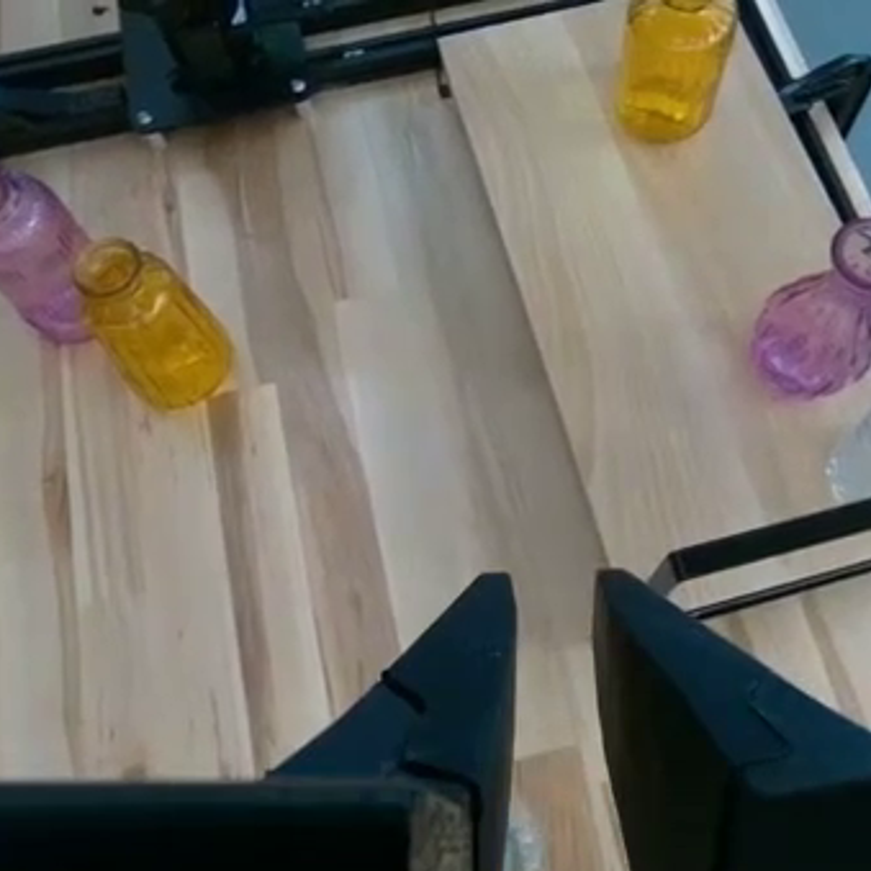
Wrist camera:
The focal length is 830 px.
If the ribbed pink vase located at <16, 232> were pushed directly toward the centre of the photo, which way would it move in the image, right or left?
right
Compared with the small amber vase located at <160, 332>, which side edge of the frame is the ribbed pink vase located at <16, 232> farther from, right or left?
right
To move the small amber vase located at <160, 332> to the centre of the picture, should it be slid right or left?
right
